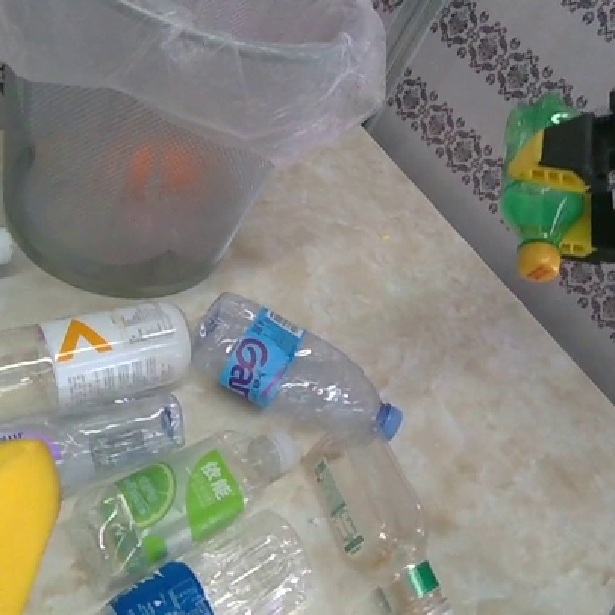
The orange cap at pixel x=538, y=258 sits on which side of the fingers, left or right?

right

How far should the end effector advance along its axis to be level with the orange cap at pixel x=538, y=258? [metres] Just the number.

0.319

